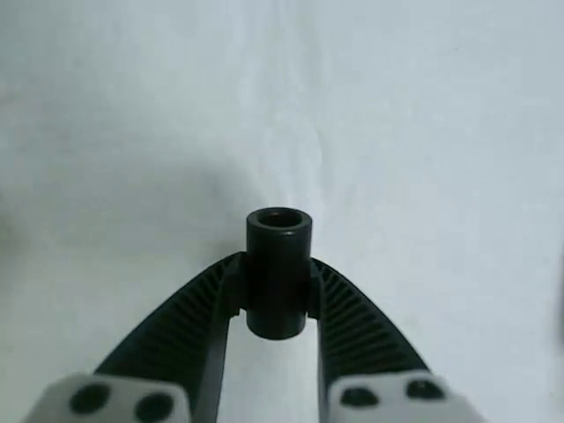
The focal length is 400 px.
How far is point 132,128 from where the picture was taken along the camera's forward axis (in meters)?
0.145

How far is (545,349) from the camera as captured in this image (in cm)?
16.6

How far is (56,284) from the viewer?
153 mm

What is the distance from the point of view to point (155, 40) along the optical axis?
0.141 m

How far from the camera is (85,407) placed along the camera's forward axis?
0.070m

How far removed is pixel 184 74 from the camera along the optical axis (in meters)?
0.143

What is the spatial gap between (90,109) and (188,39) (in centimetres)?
4.3

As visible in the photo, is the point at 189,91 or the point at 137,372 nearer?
the point at 137,372

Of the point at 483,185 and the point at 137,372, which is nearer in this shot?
the point at 137,372

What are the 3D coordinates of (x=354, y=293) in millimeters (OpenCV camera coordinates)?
(19, 23, 114)

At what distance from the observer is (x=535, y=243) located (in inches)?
6.24

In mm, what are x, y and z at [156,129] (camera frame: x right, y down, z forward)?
(-49, -30, 145)

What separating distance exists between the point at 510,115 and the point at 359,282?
0.085m

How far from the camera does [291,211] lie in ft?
0.433

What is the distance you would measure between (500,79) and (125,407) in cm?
15.7

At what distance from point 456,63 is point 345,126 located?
46mm

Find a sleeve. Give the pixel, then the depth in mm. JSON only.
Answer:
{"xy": [278, 282], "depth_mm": 124}
